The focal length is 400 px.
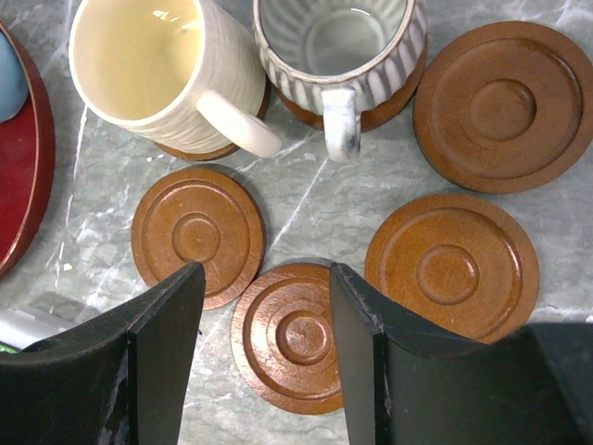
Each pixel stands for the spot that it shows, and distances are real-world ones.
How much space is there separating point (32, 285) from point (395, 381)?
38.3cm

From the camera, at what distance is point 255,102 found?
0.275 m

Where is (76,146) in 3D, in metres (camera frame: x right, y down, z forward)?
(-0.190, -0.065, 0.337)

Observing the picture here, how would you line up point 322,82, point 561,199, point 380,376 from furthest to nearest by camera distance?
point 561,199, point 322,82, point 380,376

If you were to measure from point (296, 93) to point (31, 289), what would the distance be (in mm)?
299

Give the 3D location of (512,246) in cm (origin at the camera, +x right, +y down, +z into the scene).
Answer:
(13.8, 1.5, 26.1)

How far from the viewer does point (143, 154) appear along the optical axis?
0.325m

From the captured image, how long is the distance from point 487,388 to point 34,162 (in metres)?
0.396

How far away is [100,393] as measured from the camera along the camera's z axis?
0.211ft

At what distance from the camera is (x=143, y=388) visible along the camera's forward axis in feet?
0.275

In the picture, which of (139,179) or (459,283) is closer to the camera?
(459,283)

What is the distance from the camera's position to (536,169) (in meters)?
0.259

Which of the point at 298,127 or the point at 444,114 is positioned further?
the point at 298,127

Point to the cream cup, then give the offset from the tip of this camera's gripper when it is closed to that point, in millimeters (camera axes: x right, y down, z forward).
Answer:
(150,69), offset (-91, -125, 127)

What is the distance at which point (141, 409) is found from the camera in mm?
83

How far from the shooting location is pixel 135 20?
24.7cm

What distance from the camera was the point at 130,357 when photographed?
0.252ft

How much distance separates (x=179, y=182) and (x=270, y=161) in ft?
0.236
